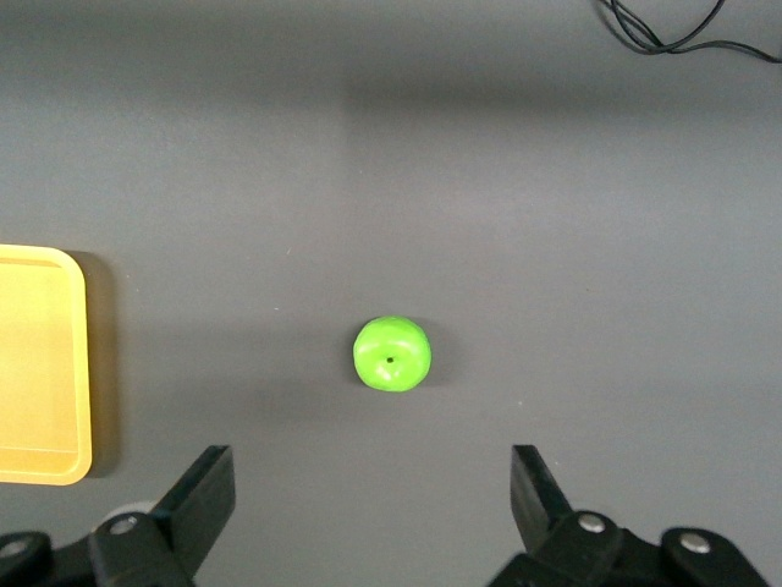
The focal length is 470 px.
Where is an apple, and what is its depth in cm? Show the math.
Position in the image: (392, 354)
Edge pixels: (353, 354), (430, 354)
Size in the image = 430 - 353 = 77 px
Actual size: about 7.6 cm
Depth = focal length * actual size / size in the image = 470 * 7.6 / 77 = 46.4 cm
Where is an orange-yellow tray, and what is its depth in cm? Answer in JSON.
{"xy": [44, 379], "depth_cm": 53.5}
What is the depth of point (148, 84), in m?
0.483
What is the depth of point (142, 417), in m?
0.544
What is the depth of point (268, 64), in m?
0.480
